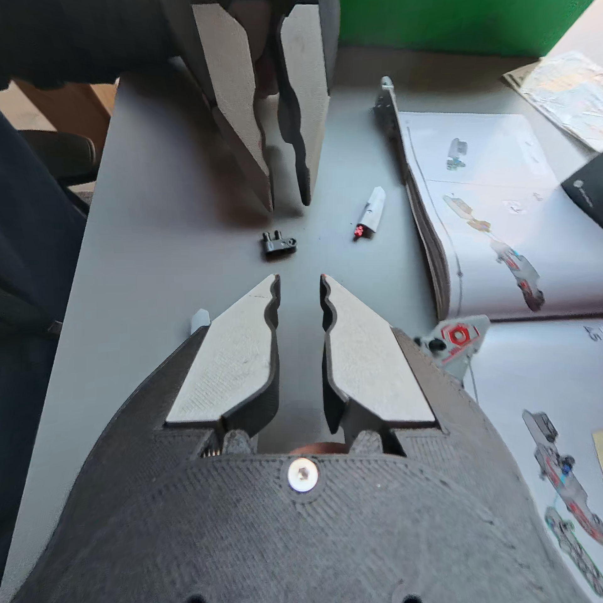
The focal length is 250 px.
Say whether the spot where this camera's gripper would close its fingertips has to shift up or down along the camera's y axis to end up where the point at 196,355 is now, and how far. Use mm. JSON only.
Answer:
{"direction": "down", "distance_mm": 32}

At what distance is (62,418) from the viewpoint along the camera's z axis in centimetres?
13.7

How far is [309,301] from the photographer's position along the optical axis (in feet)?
0.546

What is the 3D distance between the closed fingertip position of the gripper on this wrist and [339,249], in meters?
0.045

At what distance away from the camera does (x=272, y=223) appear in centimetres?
18.5

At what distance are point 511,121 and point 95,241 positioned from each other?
14.13 inches

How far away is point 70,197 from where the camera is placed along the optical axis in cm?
26.7

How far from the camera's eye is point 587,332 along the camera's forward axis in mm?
159

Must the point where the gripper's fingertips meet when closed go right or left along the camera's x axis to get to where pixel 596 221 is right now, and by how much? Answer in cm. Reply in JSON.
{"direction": "right", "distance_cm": 21.5}

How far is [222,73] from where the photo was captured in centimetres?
13.5

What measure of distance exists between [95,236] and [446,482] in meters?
0.226

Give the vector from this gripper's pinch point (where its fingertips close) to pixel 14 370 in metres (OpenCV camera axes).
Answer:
(-0.184, 0.059, 0.010)

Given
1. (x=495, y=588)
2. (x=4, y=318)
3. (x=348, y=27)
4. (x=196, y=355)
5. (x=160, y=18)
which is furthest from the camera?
(x=348, y=27)

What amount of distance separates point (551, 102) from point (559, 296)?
0.222m

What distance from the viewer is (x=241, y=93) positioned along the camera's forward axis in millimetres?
140

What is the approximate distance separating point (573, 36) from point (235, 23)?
1.302 ft

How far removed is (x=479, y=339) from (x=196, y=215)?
0.649ft

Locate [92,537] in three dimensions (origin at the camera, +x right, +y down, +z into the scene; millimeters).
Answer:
(-37, 42, 45)

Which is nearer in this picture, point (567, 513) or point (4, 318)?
point (567, 513)

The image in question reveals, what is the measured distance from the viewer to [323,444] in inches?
5.45

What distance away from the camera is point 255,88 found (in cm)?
14.2

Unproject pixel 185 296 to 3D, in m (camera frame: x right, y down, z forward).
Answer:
(-0.075, -0.003, 0.163)

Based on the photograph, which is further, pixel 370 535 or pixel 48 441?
pixel 48 441

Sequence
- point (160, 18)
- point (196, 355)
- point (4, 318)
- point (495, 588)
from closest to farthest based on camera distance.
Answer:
point (495, 588), point (196, 355), point (4, 318), point (160, 18)

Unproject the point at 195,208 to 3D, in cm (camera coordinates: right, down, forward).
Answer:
(-7.8, -6.8, 18.6)

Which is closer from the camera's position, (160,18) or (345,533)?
(345,533)

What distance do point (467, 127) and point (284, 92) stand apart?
0.173m
